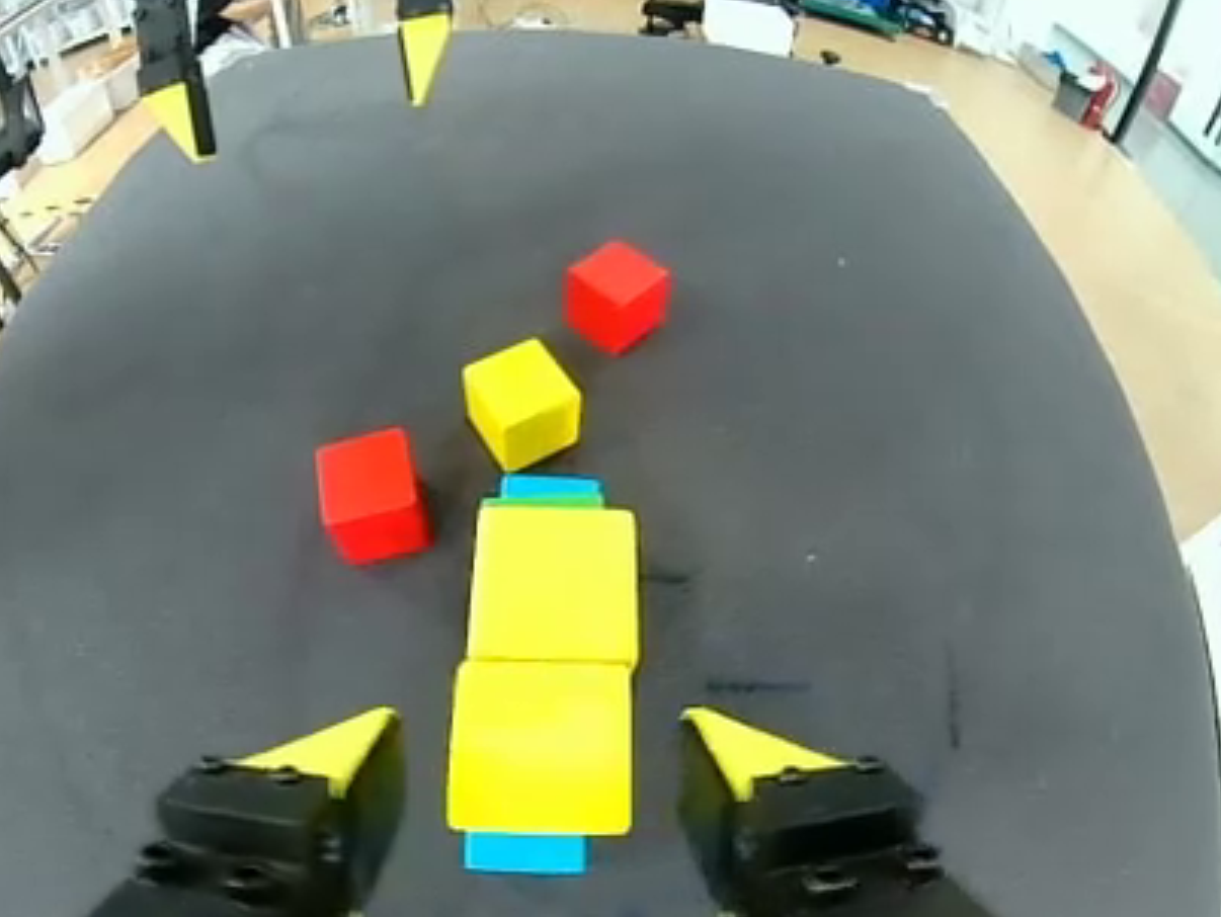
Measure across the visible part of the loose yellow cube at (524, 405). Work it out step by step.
Actual size ≈ 4.0 cm
Opposite edges: (498, 353), (550, 456)
Size in the image = sqrt((550 - 498)^2 + (456 - 353)^2) = 115 px
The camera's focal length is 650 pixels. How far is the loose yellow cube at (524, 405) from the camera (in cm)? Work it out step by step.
Distance from the camera = focal length * actual size / size in the image = 650 * 4.0 / 115 = 22.6 cm
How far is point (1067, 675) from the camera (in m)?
0.18
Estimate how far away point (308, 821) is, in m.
0.07
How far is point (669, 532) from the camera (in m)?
0.22
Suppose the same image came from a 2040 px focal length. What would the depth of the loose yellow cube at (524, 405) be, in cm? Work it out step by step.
Distance from the camera = focal length * actual size / size in the image = 2040 * 4.0 / 115 = 71.0 cm
